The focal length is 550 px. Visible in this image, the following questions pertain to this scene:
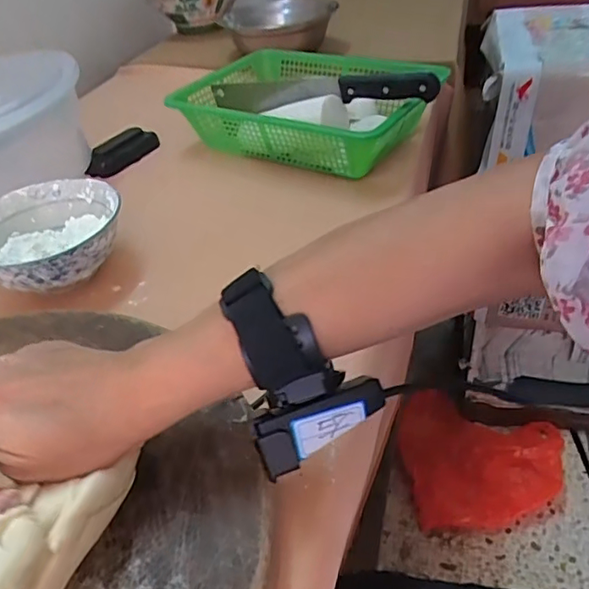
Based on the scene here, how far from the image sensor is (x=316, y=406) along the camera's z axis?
0.944 ft

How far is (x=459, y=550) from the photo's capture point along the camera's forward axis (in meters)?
1.008

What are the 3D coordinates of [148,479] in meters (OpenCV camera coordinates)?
(-0.081, 0.103, 0.308)

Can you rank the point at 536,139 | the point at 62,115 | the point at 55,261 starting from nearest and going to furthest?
the point at 55,261
the point at 62,115
the point at 536,139

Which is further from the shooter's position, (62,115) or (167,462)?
(62,115)

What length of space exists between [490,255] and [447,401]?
3.284 ft

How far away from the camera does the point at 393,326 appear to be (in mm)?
273

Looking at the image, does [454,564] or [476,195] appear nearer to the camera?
[476,195]

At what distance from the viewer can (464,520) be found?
1017mm

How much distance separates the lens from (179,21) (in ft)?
3.670

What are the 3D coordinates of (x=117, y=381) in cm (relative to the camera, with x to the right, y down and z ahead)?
(-8.8, 4.3, 27.3)

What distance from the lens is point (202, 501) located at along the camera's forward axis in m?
0.297

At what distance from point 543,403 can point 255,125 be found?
85.1 cm

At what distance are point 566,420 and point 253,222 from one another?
36.73 inches

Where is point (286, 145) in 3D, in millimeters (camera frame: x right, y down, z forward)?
(-9, -175, 647)

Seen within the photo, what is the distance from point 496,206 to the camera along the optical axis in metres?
0.240

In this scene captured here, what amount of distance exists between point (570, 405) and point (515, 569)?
13.40 inches

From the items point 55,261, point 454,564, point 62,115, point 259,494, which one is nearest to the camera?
point 259,494

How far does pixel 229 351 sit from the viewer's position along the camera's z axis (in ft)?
0.869

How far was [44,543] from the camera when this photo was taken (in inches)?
9.51

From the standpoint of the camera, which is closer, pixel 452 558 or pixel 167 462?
pixel 167 462

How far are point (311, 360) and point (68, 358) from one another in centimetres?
12.8
